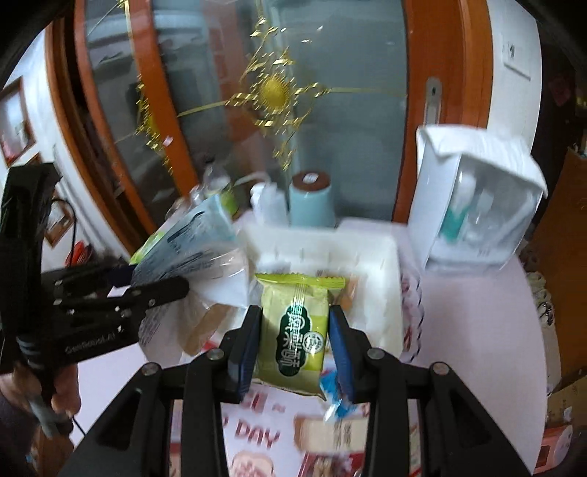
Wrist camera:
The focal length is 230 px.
- What's the 3D distance the white box-shaped appliance at (477, 198) to the surface at (246, 339) (millimeters)?
- 416 mm
- What's the 3D distance the white bin at (378, 279) to the green snack packet at (295, 330) (millimeters)?
- 366 mm
- What's the 3D distance the surface at (291, 117) to the surface at (296, 266) (millimeters)?
- 340 mm
- What's the 3D distance the surface at (448, 325) to the surface at (145, 235) (millimeters)?
- 1533 mm
- What's the 3D distance the surface at (448, 197) to the surface at (247, 335) (millimeters)?
- 336 mm
- In this picture, how far from the camera is the surface at (246, 339) (millimeters)?
- 83 mm
- How far is the surface at (247, 335) from where the picture was taken (millimeters)?
- 85 mm
